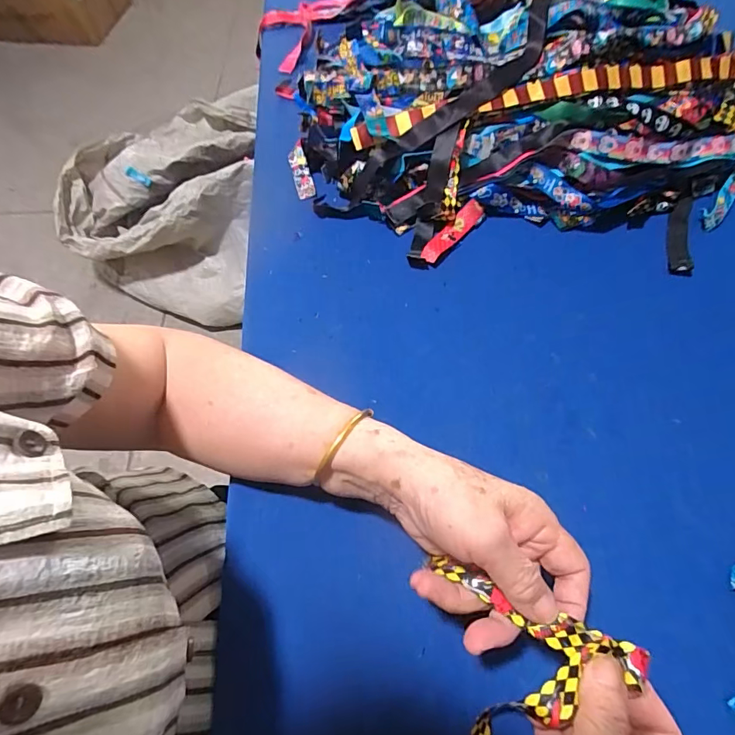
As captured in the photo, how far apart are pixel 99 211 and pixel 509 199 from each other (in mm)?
1353

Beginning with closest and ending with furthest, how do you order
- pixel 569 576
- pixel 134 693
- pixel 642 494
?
pixel 134 693 → pixel 569 576 → pixel 642 494

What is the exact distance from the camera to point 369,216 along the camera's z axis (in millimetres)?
503

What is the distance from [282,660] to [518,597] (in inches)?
7.03

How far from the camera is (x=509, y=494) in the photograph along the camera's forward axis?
26.1 cm

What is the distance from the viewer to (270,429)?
0.314 meters

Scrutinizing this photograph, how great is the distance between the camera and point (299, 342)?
0.432 meters

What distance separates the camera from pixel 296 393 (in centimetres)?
32.6

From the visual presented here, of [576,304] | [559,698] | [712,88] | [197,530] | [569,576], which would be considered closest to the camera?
[559,698]

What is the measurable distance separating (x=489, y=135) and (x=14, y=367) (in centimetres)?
45.7

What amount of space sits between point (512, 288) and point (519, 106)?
19.0 centimetres

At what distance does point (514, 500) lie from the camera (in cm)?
25.9

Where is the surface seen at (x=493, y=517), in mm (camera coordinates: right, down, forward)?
(72, 86, 245)

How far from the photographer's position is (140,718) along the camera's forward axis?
18.3 centimetres

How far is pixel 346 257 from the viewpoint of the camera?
1.568 feet

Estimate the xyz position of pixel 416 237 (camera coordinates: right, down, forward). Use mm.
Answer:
(54, -136, 485)

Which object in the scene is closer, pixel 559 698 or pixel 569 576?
pixel 559 698

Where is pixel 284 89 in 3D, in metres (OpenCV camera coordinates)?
(-0.102, -0.347, 0.602)

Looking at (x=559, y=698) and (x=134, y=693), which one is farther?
(x=559, y=698)

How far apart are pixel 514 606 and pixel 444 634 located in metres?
0.078

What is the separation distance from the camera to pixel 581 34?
1.529 feet

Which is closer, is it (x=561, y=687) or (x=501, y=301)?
(x=561, y=687)

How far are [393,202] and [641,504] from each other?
37.7 cm
